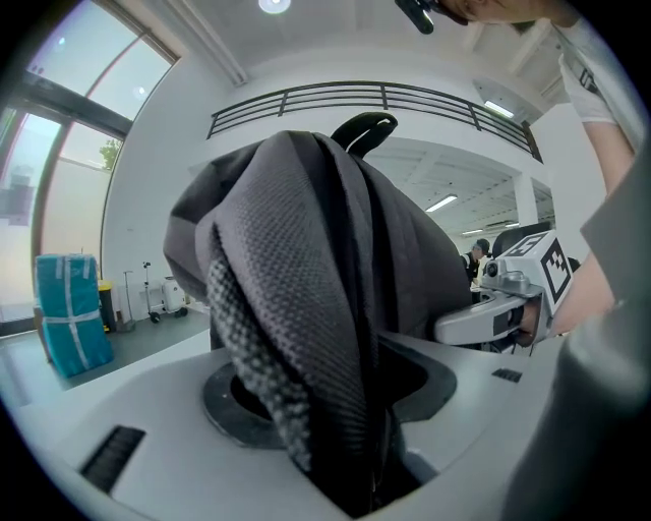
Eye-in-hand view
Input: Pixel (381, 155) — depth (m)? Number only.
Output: 2.076
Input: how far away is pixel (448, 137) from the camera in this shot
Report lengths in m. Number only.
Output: 1.272
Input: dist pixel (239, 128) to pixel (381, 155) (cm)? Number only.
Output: 222.8
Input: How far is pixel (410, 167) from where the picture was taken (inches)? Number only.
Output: 88.9
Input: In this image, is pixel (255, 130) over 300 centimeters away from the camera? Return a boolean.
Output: false
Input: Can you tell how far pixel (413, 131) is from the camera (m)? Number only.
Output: 1.348
